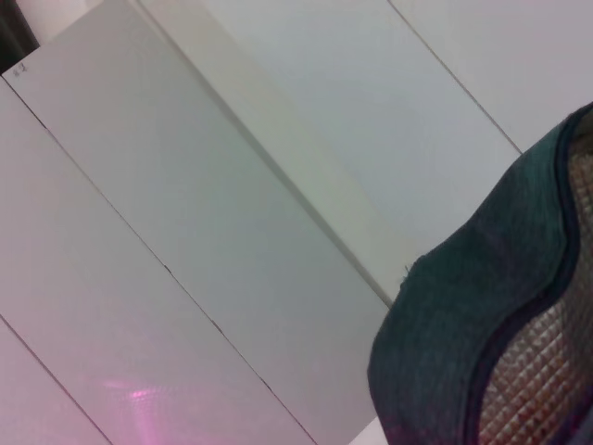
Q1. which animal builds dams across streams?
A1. beaver

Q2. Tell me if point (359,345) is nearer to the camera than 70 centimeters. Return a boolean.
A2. False

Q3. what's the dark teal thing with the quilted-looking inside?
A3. some fabric item, maybe a bag or pouch

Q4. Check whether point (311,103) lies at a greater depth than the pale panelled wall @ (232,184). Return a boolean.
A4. False

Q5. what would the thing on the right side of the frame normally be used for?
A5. probably carrying or holding things

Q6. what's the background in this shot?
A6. pale flat panels with thin seams

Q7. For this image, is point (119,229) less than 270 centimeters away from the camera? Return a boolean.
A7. True

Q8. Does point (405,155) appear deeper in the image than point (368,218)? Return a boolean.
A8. False

